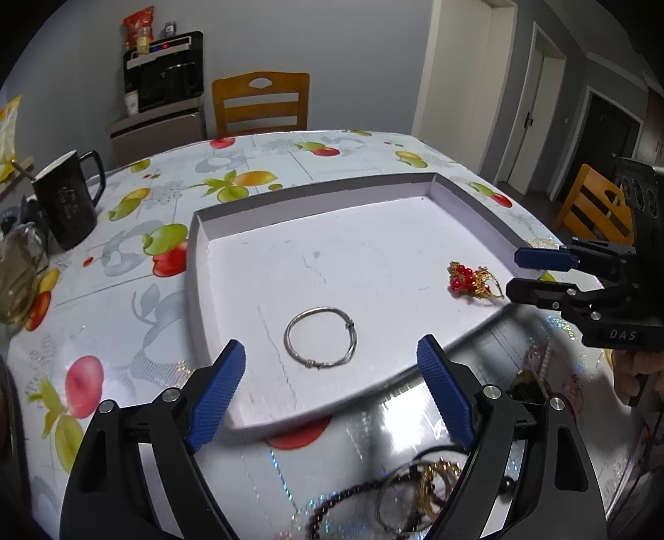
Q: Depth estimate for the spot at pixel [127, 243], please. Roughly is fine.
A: 9 in
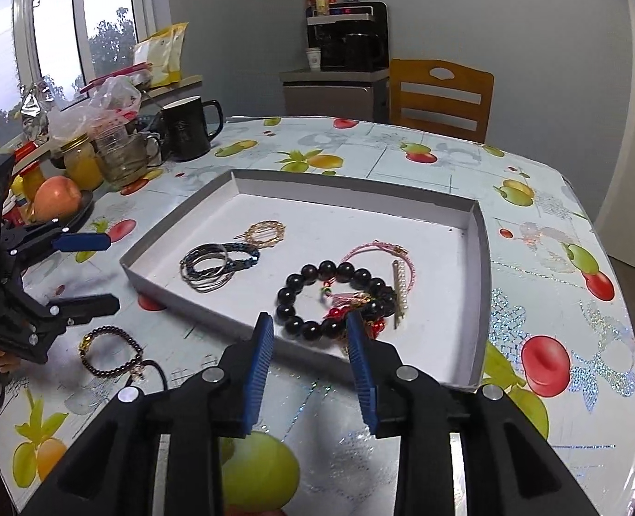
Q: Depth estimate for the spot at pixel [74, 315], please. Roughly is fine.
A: 5 in
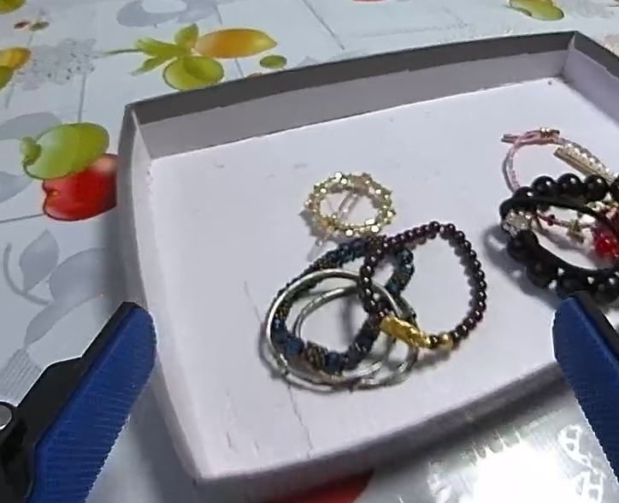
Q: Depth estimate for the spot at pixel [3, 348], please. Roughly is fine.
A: 7 in
